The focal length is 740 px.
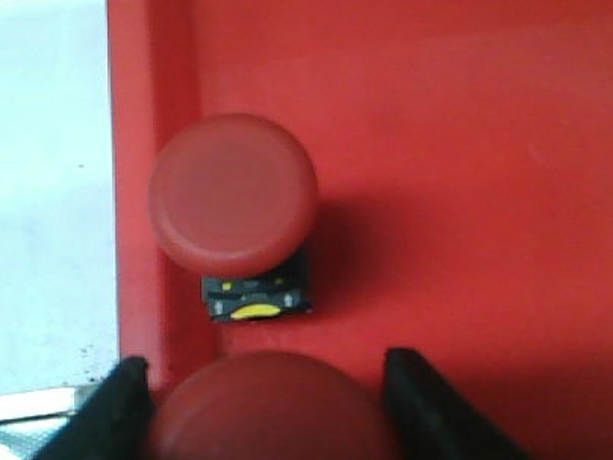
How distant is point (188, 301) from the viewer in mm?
214

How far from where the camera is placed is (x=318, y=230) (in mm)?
239

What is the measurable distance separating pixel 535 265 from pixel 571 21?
8.7 cm

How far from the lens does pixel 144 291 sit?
20.4 centimetres

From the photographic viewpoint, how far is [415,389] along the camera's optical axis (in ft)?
0.328

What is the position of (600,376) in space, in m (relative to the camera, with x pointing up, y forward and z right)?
(-0.042, 0.223, 0.084)

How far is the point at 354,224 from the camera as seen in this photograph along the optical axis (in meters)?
0.240

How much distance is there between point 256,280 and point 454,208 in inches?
3.10

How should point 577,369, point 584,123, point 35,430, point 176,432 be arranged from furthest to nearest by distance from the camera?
point 584,123
point 577,369
point 35,430
point 176,432

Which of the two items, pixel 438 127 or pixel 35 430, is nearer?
pixel 35 430

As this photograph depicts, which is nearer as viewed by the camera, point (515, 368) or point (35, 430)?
point (35, 430)

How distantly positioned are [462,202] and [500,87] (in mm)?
43

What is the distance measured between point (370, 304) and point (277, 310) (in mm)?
47

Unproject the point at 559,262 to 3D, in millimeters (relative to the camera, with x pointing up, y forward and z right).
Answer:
(-10, 234, 77)

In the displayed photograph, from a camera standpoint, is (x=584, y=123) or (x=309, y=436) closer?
(x=309, y=436)

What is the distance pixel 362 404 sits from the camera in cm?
10.4

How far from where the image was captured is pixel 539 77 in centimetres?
25.3

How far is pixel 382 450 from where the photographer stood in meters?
0.100

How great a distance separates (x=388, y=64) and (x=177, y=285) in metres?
0.107

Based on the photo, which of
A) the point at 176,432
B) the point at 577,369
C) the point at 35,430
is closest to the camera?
the point at 176,432

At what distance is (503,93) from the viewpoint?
0.826 feet

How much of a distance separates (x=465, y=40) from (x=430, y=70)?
0.65 inches

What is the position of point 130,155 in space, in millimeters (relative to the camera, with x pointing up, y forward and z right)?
(22, 219, -52)
